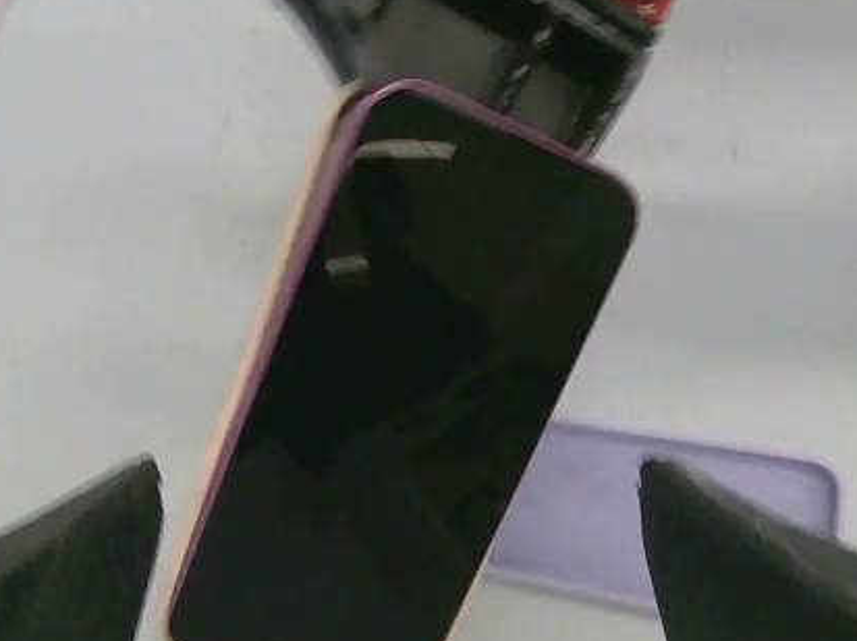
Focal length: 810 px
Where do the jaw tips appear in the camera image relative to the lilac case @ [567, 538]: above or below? above
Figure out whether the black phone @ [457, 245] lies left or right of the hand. right
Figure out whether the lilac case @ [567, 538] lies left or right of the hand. right
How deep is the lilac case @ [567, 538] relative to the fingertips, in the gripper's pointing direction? 0.092 m
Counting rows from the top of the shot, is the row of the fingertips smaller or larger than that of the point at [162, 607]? smaller
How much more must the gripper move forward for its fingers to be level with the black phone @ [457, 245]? 0.056 m
